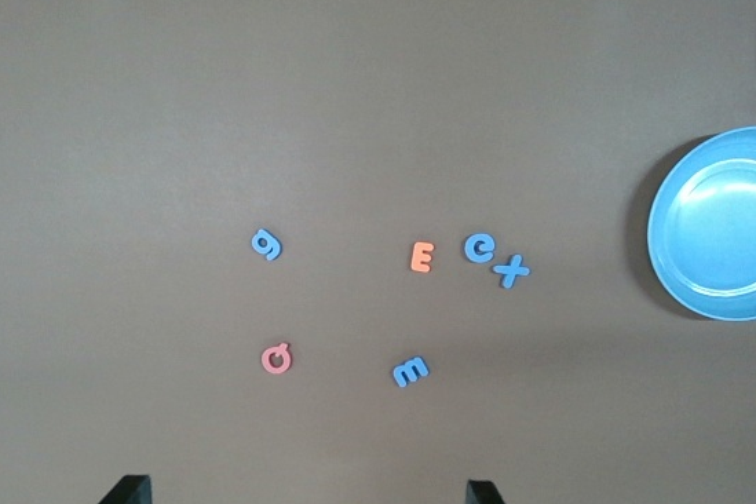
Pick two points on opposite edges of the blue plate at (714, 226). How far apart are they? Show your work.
Physical size: about 18.6 cm
Opposite edges: (713, 138), (713, 317)
Apparent size = 317 - 138 = 179 px
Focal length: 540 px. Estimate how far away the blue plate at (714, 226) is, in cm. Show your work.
Depth = focal length * physical size / apparent size = 540 * 18.6 / 179 = 56.1 cm
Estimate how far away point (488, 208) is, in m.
0.582
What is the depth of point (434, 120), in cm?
57.0
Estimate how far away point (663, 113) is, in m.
0.556
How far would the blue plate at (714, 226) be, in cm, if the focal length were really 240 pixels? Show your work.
Depth = focal length * physical size / apparent size = 240 * 18.6 / 179 = 24.9 cm
